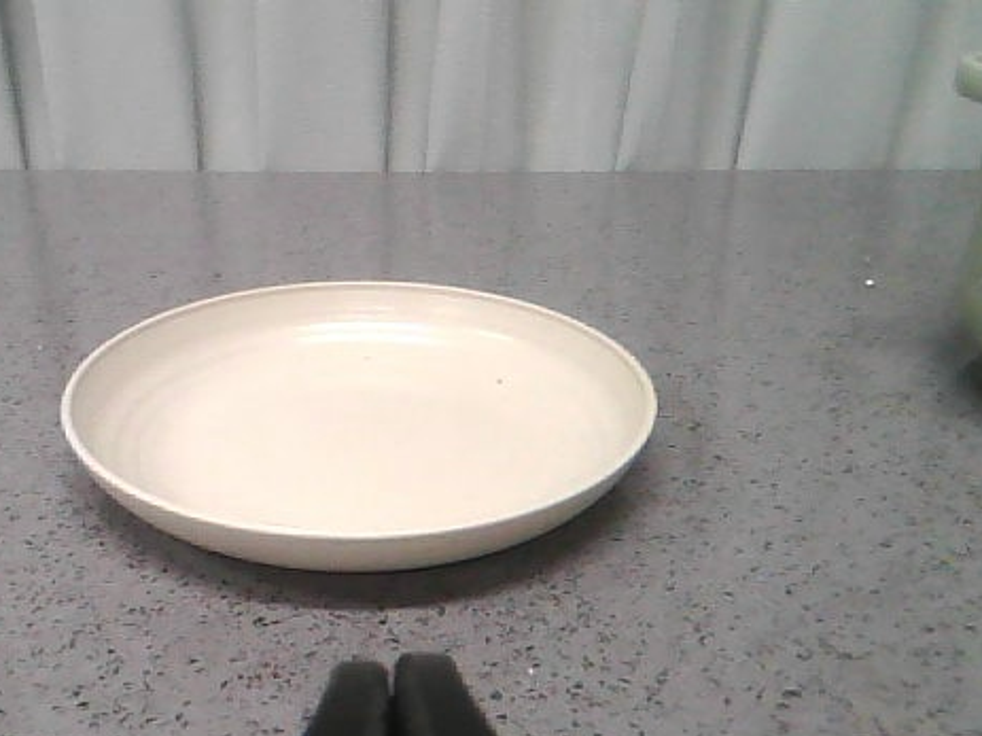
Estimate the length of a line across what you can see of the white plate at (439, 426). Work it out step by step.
Real span ≈ 18.2 cm
Opposite edges: (64, 426), (652, 426)
Apparent span = 652 - 64 = 588 px
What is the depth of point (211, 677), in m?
0.268
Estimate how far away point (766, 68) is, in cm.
71.3
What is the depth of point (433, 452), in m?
0.362
